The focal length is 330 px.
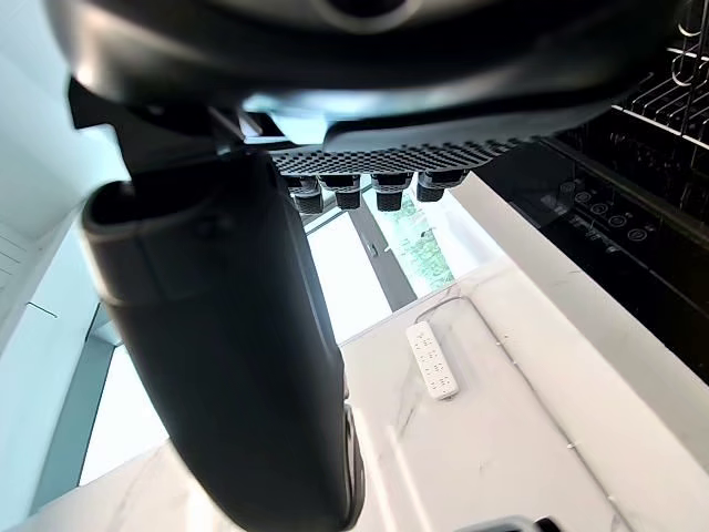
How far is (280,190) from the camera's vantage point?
5.8 cm

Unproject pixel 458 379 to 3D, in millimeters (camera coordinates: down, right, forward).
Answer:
(280, 248, 855)

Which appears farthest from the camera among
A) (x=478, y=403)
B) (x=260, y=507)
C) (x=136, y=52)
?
(x=478, y=403)

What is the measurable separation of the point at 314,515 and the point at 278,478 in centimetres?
1.4

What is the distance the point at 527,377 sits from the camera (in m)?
0.792

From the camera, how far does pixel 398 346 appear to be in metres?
1.013

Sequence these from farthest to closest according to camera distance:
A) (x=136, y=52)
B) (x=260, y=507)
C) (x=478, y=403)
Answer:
1. (x=478, y=403)
2. (x=260, y=507)
3. (x=136, y=52)

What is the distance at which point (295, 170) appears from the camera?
8.5 centimetres

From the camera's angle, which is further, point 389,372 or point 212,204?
point 389,372

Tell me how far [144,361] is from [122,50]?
0.042m

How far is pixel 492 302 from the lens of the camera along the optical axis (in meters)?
0.890

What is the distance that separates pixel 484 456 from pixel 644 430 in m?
0.532

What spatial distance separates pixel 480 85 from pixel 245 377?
5.5 cm

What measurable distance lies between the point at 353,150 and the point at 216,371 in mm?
46

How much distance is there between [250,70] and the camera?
43 millimetres

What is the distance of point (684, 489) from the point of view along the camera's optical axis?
271 millimetres

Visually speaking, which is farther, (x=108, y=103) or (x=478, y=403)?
(x=478, y=403)

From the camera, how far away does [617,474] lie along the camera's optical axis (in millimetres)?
477

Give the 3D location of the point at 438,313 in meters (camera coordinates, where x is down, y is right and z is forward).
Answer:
(0.130, 0.234, 1.014)

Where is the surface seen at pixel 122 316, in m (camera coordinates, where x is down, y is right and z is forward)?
(0.007, -0.034, 0.048)

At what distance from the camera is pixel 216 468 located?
5.6 cm

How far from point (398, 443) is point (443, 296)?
43.5 centimetres
